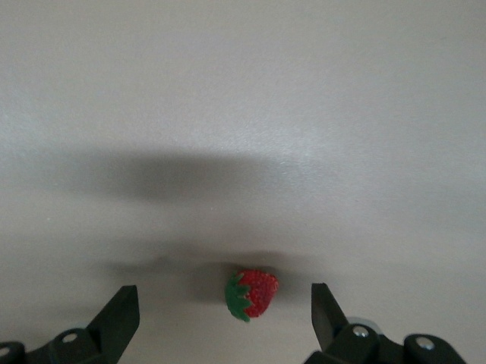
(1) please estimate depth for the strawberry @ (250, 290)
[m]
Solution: 0.187 m
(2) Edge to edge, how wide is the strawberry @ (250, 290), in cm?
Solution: 3.0 cm
